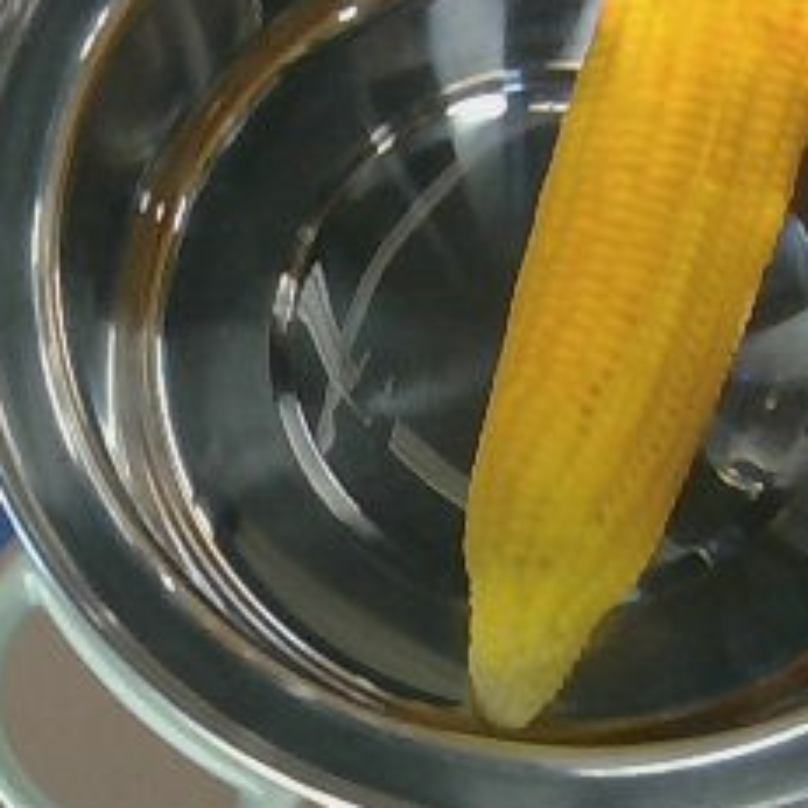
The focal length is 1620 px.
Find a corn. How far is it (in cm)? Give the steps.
Pixel: (666, 190)
Edge pixels: (519, 280), (731, 351)
Size in pixels = sqrt((731 - 519)**2 + (351 - 280)**2) = 224 px
True size ~ 4.7 cm
Distance from the camera = focal length * true size / size in pixels = 1620 * 4.7 / 224 = 34.0 cm
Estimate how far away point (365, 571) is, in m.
0.384
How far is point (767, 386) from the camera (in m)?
0.377
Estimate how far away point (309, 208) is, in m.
0.395
